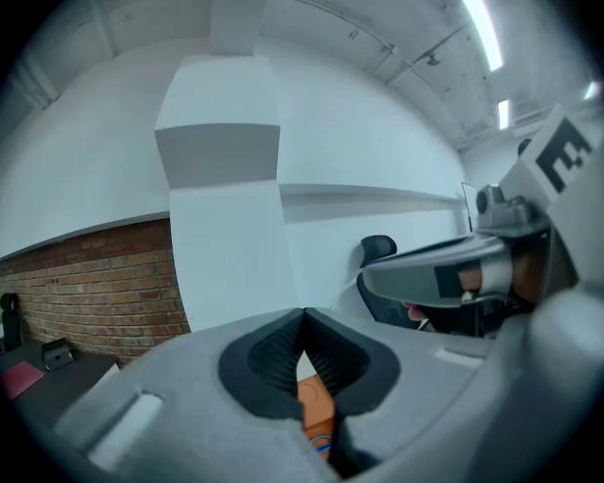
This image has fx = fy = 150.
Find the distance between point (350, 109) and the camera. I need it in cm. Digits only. 81.0
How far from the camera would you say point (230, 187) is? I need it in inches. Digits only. 19.7
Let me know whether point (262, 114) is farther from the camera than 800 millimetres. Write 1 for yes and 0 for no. 0
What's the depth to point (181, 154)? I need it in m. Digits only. 0.358
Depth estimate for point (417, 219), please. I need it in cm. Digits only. 128.3
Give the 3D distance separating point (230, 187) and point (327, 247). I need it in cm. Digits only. 59.2
